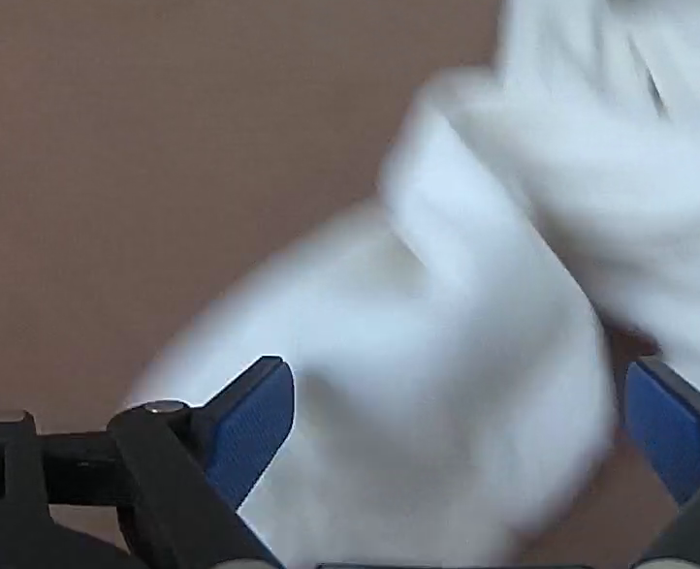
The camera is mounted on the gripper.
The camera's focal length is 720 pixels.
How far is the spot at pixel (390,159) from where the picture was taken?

It's 33.1 cm away.

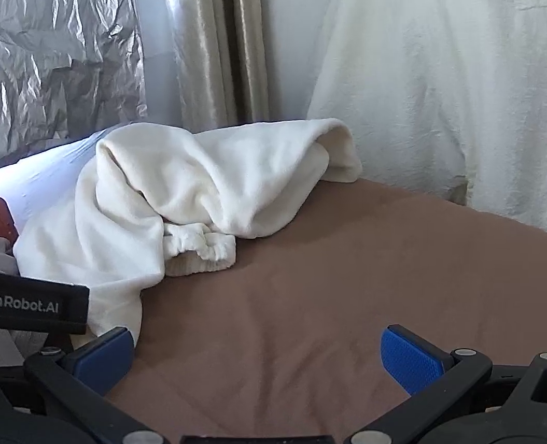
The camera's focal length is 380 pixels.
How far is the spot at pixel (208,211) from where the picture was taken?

It's 44.0 cm away.

